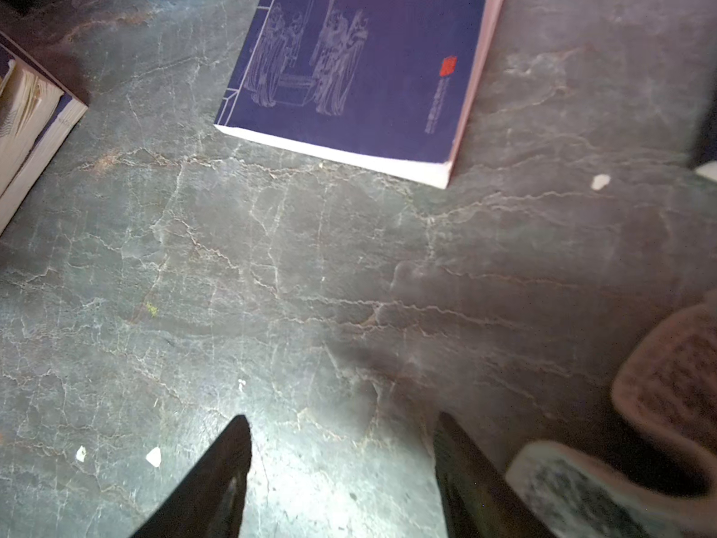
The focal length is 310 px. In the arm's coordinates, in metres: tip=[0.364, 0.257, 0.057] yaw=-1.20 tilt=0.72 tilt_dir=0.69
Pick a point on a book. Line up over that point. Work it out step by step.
Book: at (353, 85)
Where the gripper would land: (367, 404)
Offset right in the image ≈ -0.001 m
Offset up in the image ≈ 0.140 m
Image right, in the arm's axes = (cos(yaw), sin(yaw)) = (cos(-1.20), sin(-1.20)) = (0.362, -0.932)
Image up, in the arm's axes = (-sin(yaw), cos(yaw)) = (0.932, 0.362)
Move = offset right · image right + offset up · image up = -0.001 · (0.362, -0.932) + 0.140 · (0.932, 0.362) = (0.130, 0.052) m
New position = tip + move = (0.364, 0.257) + (0.130, 0.052) = (0.494, 0.309) m
Length of the move = √(0.130² + 0.052²) = 0.140 m
Already lined up (within 0.02 m)? 0.140 ≥ 0.02, so no
